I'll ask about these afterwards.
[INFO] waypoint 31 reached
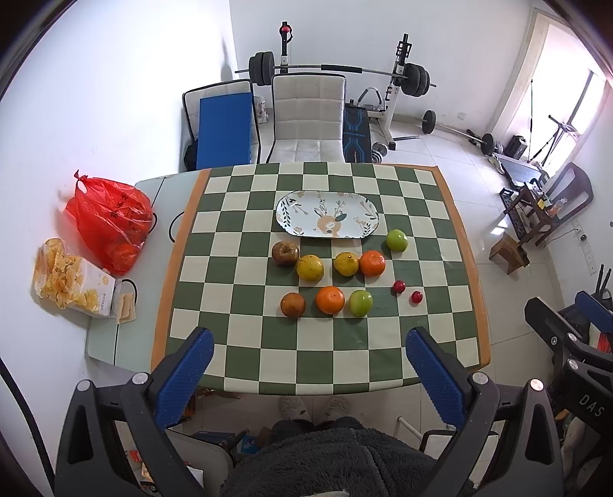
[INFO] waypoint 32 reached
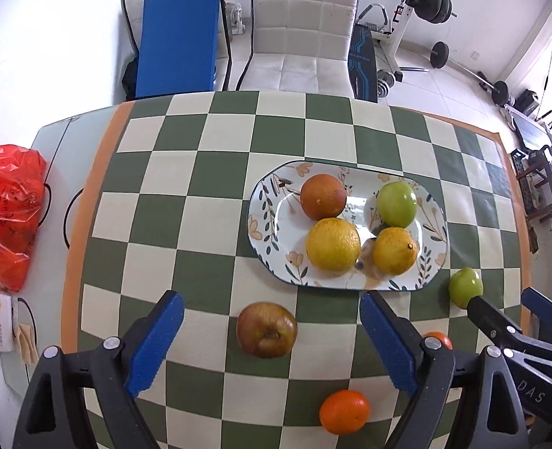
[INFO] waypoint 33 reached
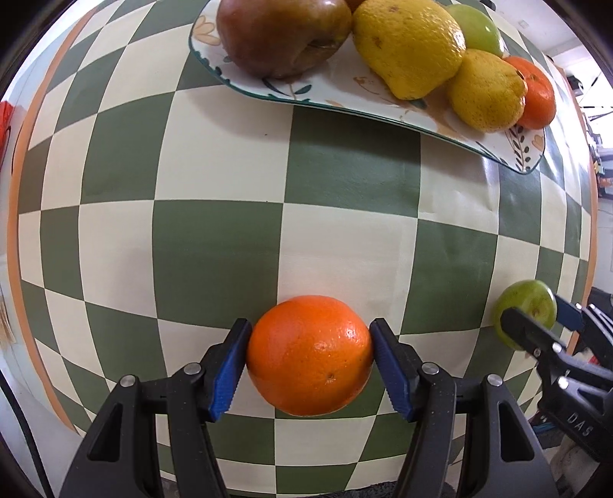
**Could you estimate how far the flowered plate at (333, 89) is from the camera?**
9.9 cm

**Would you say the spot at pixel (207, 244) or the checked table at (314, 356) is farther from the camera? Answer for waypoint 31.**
the spot at pixel (207, 244)

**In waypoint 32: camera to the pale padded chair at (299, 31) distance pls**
71.7 cm

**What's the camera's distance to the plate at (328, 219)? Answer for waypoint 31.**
62.3 cm

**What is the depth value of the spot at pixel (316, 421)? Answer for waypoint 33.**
14.9 cm

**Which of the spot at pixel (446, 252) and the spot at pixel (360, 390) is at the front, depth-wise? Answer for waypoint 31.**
the spot at pixel (360, 390)

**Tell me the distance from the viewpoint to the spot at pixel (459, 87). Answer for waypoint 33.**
7.7 cm

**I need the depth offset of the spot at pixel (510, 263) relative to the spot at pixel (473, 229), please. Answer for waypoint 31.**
-22.9 cm

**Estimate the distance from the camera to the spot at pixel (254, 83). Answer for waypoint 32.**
75.2 cm

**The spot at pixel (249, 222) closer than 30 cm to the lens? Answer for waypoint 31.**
no

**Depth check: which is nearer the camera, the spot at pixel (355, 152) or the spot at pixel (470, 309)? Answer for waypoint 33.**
the spot at pixel (355, 152)

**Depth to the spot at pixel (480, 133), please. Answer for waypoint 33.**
10.9 cm

